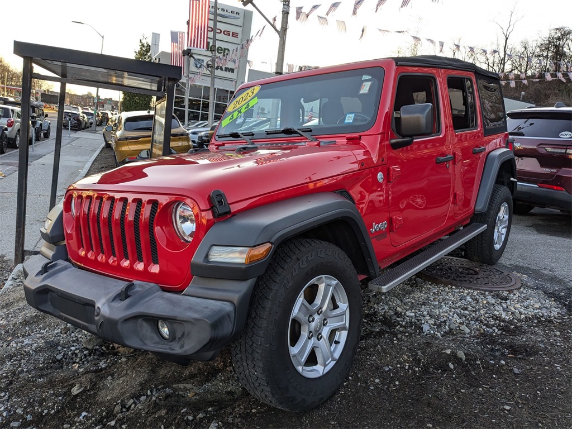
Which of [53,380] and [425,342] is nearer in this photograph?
[53,380]

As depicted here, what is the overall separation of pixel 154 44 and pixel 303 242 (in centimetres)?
5029

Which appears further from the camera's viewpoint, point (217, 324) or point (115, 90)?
point (115, 90)

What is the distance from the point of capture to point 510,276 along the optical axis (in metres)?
4.71

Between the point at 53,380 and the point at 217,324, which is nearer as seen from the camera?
the point at 217,324

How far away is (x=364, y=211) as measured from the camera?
2863mm

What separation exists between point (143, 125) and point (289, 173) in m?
11.6

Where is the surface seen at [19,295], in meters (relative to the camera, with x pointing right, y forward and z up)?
(-2.34, 3.93, -0.71)

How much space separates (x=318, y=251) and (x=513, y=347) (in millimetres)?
1895

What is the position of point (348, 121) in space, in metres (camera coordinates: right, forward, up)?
(0.46, 3.24, 0.67)

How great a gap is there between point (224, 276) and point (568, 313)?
3.38 metres

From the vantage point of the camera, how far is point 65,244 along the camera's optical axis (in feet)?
9.09

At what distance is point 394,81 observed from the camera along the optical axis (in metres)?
3.25

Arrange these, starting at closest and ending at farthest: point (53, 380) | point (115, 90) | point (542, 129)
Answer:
point (53, 380)
point (115, 90)
point (542, 129)

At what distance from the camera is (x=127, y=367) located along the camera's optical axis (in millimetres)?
2879

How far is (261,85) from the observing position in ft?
13.1

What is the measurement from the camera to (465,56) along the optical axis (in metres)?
17.5

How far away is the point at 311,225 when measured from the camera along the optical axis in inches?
91.5

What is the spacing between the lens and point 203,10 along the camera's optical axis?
1939 centimetres

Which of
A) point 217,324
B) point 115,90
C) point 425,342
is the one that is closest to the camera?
point 217,324

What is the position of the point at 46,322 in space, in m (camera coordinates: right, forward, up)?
(-1.88, 3.50, -0.84)

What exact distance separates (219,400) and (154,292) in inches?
33.1

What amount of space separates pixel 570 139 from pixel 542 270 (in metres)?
2.63
